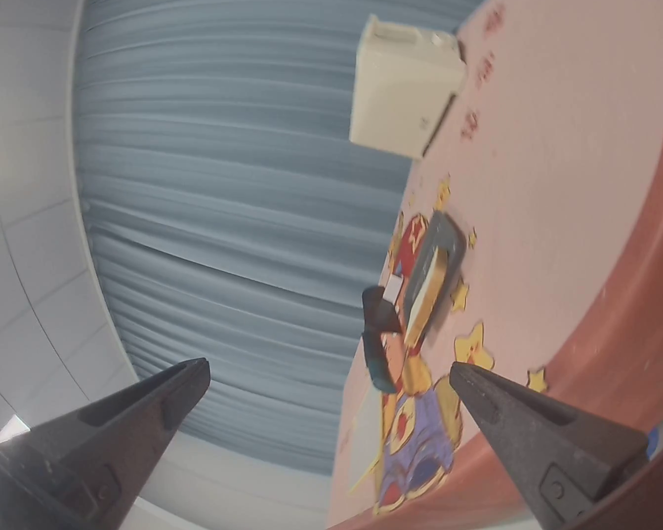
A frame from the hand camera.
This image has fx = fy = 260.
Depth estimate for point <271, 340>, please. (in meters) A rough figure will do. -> 1.7
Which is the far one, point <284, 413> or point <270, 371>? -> point <284, 413>
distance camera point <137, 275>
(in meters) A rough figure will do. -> 1.6
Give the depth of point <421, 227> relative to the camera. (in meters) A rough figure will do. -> 0.4
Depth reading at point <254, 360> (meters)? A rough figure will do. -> 1.8
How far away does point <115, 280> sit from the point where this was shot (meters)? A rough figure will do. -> 1.7
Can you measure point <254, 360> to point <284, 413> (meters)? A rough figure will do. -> 0.7
